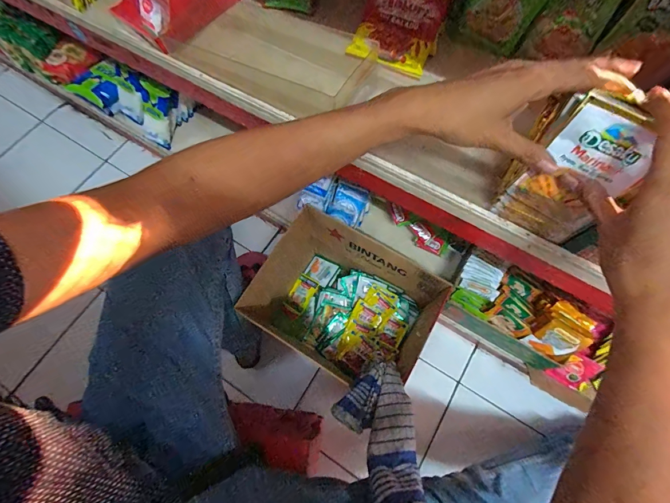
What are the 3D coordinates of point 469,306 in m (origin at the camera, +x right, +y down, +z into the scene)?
(0.284, 0.116, 0.698)

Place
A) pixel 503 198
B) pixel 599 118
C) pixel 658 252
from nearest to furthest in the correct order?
pixel 658 252 → pixel 599 118 → pixel 503 198

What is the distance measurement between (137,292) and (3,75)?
4.759 ft

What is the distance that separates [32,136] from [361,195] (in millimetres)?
1148

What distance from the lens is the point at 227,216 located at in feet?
0.996

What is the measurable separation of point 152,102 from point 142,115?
0.112 metres

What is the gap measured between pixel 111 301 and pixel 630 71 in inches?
22.42

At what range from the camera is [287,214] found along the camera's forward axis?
3.028 feet

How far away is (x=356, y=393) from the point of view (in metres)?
0.510

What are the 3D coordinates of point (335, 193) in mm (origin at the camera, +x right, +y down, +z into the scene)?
(2, -141, 799)

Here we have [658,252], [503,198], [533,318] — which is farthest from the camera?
[533,318]

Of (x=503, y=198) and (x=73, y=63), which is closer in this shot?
(x=503, y=198)

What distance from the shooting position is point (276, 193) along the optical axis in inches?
12.25

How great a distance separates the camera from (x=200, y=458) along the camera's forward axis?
40.4cm

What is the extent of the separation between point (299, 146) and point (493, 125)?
0.172 m

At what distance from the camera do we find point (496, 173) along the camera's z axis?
41.2 cm

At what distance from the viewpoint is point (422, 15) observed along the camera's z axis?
488 millimetres

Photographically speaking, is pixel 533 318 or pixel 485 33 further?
pixel 533 318

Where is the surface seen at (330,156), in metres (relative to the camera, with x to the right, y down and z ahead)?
(-0.004, -0.087, 0.302)

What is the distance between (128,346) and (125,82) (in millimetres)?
864

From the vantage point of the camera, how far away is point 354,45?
1.643 ft

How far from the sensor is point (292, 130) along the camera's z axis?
280mm

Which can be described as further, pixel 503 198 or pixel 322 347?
pixel 322 347
